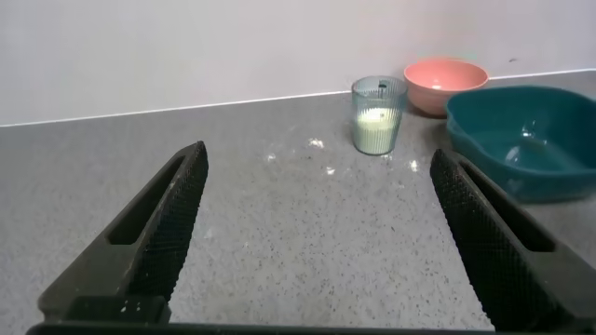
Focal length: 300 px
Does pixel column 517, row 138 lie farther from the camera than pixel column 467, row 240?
yes

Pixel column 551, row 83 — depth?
64 cm

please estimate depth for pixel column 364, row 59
66 cm

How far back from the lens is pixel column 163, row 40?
62 cm

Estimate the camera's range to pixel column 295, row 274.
35 cm

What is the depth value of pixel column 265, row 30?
62 cm

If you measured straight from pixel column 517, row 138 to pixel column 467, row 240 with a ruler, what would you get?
51 cm

